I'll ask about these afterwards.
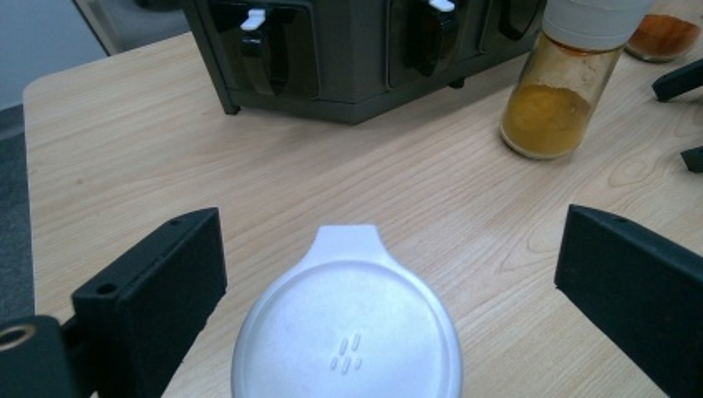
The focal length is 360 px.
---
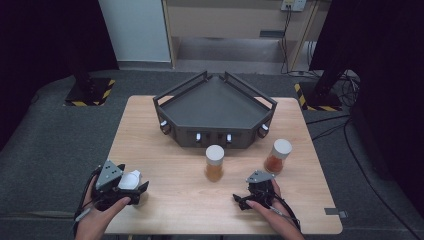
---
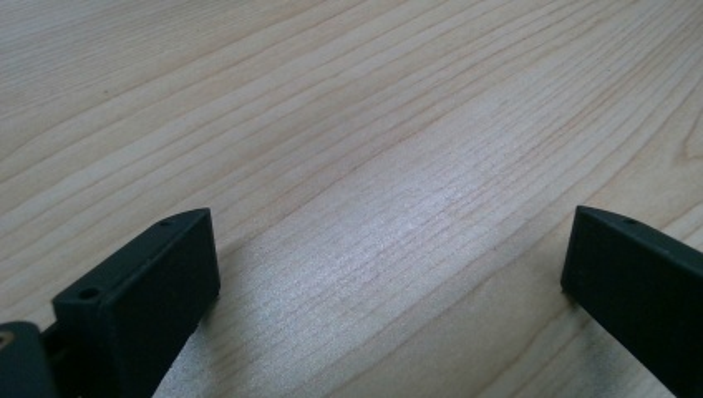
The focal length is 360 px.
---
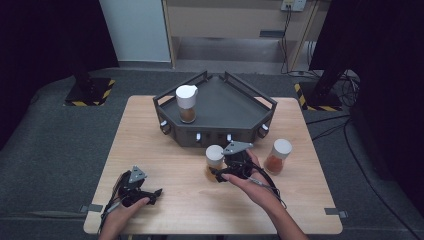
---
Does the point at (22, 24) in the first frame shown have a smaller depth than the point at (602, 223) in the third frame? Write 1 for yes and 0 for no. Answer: 0
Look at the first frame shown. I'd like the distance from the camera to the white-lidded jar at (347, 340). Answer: 91 mm
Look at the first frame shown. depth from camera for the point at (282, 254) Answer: 230 mm
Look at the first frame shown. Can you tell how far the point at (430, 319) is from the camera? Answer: 92 mm
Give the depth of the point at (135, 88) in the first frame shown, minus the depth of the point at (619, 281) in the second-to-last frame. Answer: 282 mm
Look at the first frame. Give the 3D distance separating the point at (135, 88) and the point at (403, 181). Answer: 294 mm
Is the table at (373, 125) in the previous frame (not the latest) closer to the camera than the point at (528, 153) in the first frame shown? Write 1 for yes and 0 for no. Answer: 1
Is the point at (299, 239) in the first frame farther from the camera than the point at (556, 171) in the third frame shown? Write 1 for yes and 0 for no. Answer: 1
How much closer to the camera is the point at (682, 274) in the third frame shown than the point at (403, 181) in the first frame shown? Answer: 201 mm
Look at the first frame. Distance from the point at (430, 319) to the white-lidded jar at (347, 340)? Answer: 22 mm
